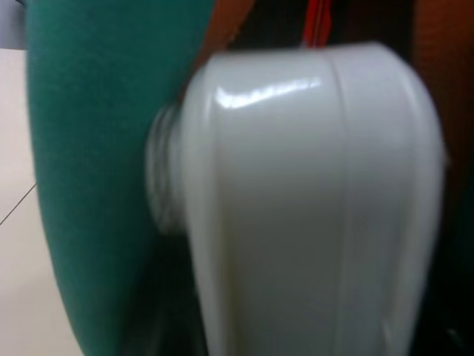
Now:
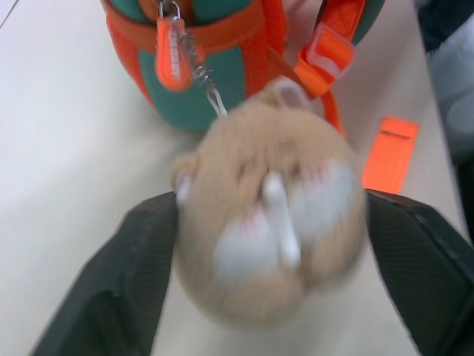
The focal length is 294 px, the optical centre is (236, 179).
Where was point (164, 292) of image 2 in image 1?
on the gripper
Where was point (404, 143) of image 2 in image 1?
out of view
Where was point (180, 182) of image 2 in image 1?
moved
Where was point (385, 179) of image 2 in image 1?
out of view
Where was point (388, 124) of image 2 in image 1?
out of view
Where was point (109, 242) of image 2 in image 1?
on the gripper
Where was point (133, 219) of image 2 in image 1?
on the gripper
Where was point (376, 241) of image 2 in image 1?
on the gripper
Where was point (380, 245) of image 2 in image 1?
on the gripper
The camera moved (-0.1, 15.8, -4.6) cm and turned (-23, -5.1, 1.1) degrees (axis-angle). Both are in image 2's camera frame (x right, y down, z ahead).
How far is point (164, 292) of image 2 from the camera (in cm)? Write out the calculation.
In image 1: it moves with the camera, so can't triangulate
Estimated depth ≈ 7.7 cm
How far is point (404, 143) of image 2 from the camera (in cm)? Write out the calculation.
In image 1: out of view, so can't triangulate
Estimated depth ≈ 23.1 cm
